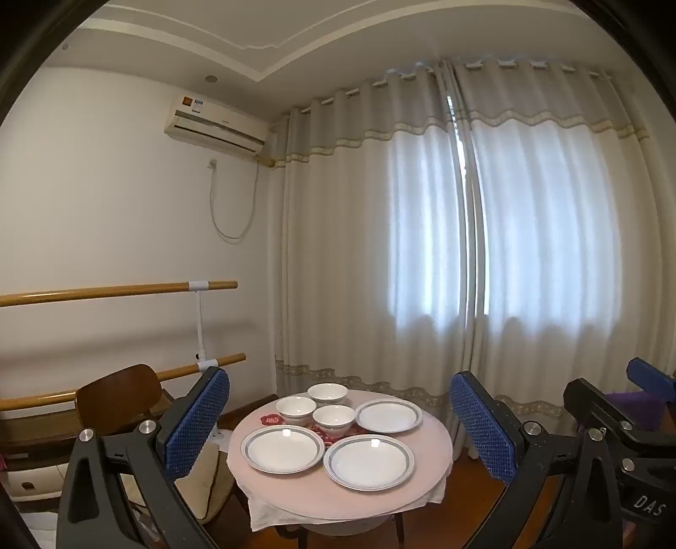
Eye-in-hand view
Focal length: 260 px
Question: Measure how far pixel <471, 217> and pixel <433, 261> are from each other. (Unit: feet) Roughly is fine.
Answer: roughly 1 foot

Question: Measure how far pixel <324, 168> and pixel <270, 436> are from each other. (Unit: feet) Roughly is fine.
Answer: roughly 7 feet

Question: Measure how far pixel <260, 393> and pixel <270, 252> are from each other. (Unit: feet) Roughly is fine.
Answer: roughly 4 feet

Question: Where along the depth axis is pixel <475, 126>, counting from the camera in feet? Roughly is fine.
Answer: roughly 4 feet

